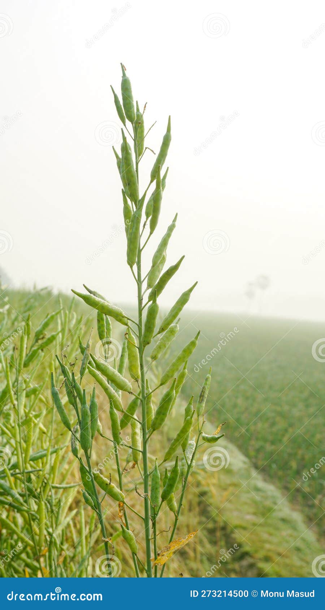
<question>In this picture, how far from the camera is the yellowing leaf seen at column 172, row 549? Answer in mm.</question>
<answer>319 mm.</answer>
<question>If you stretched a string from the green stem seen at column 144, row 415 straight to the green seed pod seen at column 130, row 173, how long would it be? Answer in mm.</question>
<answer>150 mm.</answer>
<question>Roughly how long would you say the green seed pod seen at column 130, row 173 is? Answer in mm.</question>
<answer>48 mm.</answer>
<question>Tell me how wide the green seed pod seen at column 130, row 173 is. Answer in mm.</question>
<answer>7 mm.</answer>
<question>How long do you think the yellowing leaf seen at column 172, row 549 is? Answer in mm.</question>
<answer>34 mm.</answer>
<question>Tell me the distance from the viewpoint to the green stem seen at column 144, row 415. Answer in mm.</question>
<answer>323 mm.</answer>
